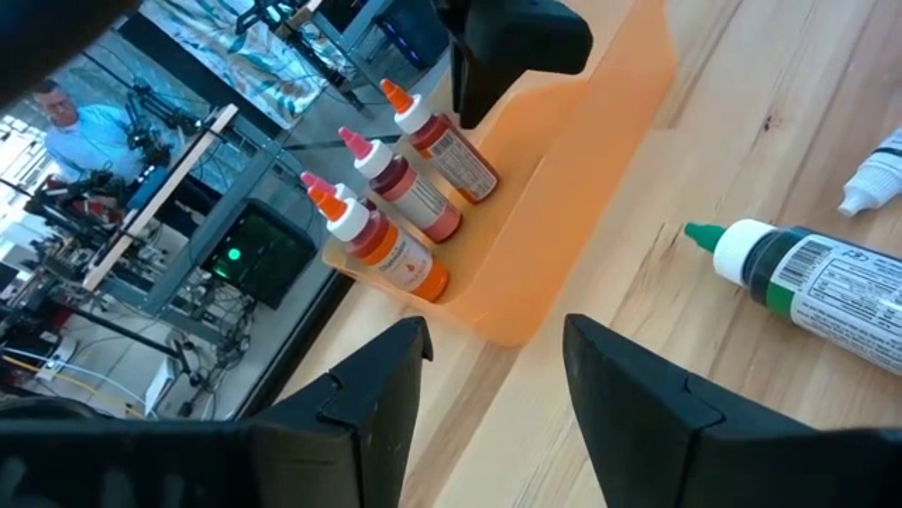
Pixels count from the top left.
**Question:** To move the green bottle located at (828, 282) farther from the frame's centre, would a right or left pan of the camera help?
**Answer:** left

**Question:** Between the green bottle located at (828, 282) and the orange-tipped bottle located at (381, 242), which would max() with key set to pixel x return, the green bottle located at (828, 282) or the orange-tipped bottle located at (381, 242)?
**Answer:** the green bottle

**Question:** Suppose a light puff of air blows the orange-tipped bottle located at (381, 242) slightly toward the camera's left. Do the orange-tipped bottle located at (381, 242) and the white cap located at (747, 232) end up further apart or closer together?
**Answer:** further apart

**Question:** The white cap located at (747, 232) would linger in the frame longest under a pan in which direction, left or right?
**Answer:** right

